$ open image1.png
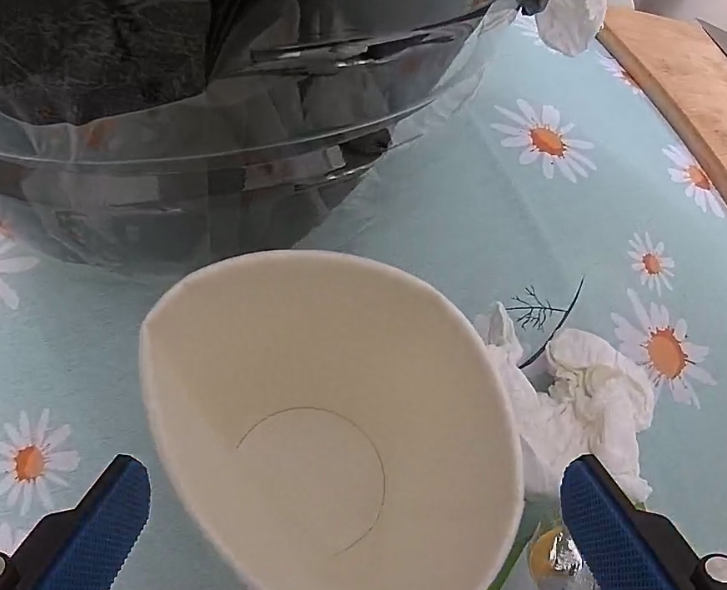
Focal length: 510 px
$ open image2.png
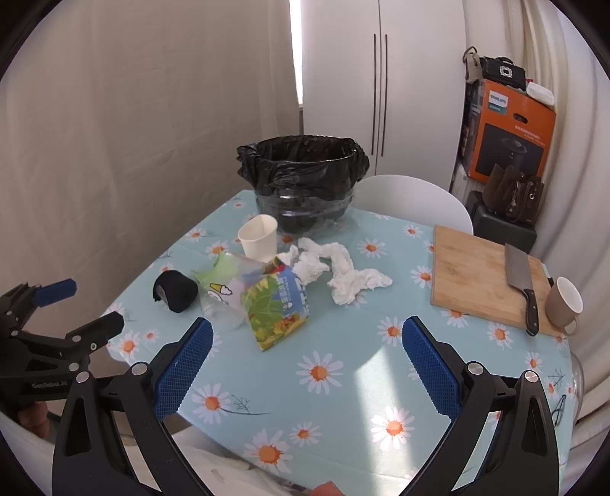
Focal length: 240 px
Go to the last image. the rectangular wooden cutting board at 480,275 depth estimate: 384mm
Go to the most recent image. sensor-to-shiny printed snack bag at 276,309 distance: 303mm
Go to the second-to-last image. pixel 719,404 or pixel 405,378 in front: Pixel 405,378
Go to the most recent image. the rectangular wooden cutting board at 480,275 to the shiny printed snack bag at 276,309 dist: 410mm
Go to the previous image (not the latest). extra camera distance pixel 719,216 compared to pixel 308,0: 214mm
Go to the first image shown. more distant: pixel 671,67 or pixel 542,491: Pixel 671,67
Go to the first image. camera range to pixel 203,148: 107mm
